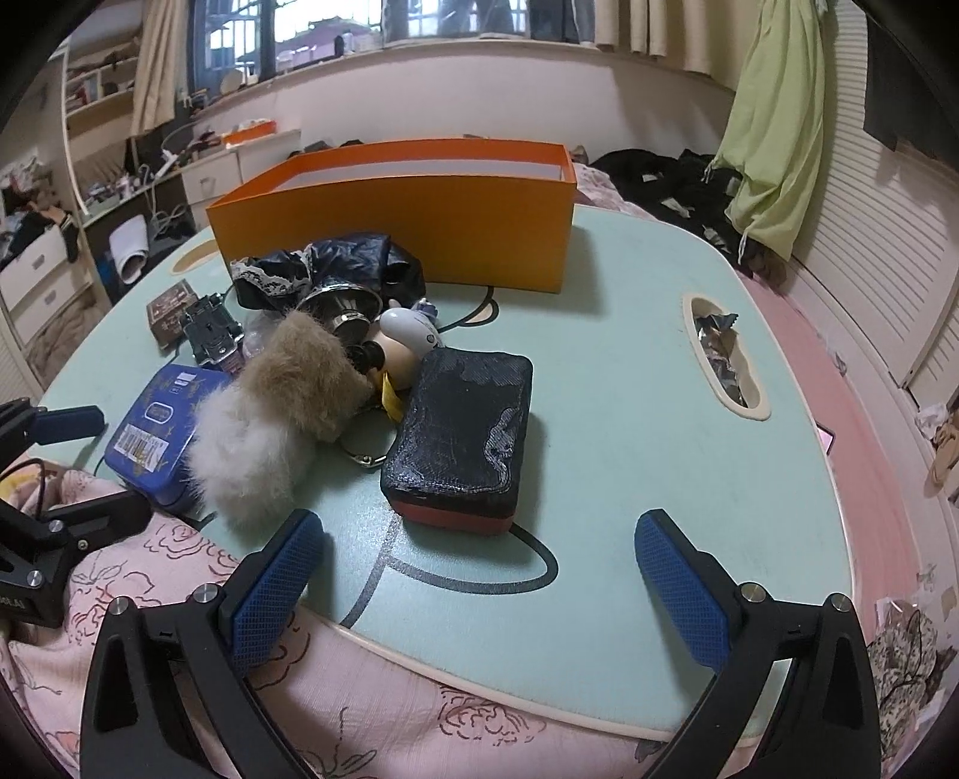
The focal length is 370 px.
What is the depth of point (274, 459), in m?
0.104
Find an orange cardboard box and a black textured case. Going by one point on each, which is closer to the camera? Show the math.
Orange cardboard box: pixel (484, 212), depth ≈ 17.0 cm
Black textured case: pixel (454, 455), depth ≈ 10.0 cm
Compare the depths: 10.0 < 17.0
Closer: black textured case
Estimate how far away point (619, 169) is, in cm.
100.7
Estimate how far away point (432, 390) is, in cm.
11.5
